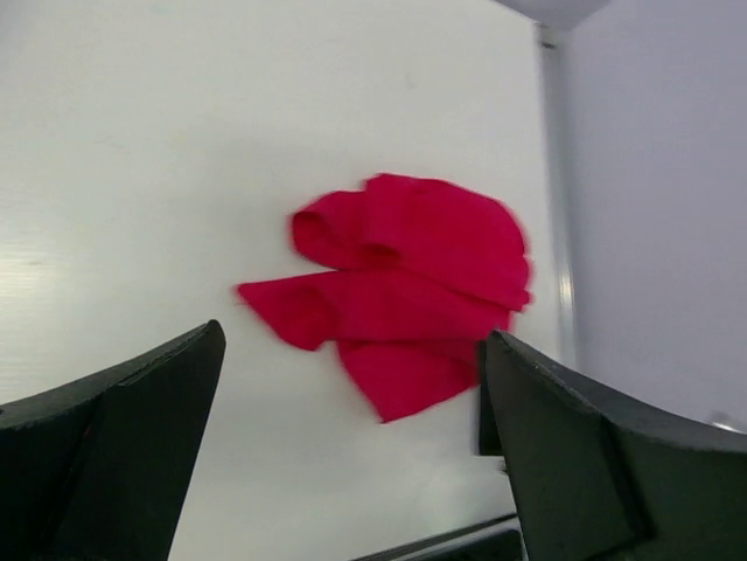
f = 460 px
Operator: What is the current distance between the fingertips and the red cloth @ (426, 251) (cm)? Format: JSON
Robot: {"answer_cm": 34.8}
